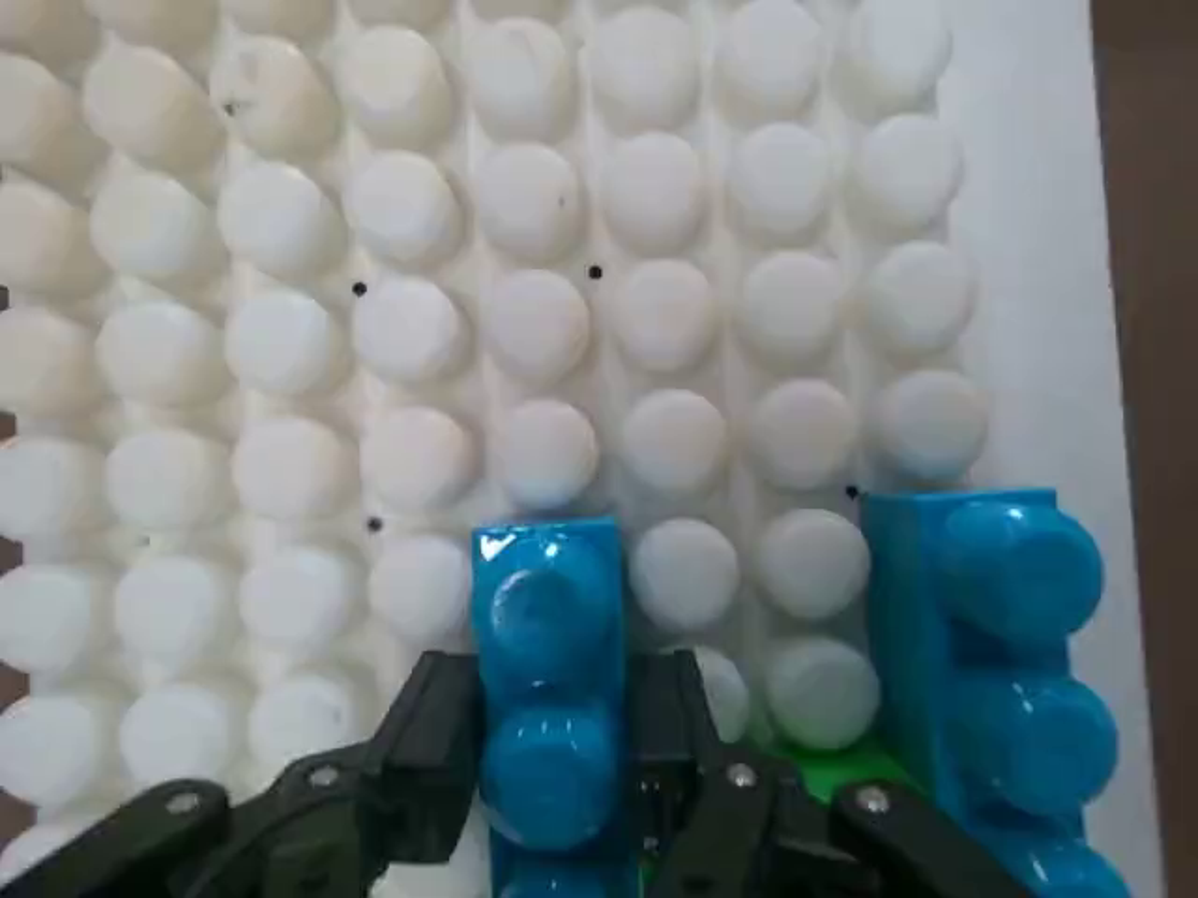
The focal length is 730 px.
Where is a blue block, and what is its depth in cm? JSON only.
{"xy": [983, 580], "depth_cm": 13.9}
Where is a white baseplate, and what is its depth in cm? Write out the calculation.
Position in the image: (377, 279)
Edge pixels: (19, 437), (1004, 437)
Size in pixels = 1004 - 19 = 985 px
True size ≈ 25.3 cm
Depth = focal length * true size / size in pixels = 730 * 25.3 / 985 = 18.8 cm
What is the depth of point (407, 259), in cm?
17.8
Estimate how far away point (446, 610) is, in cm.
17.4
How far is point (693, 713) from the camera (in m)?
0.122
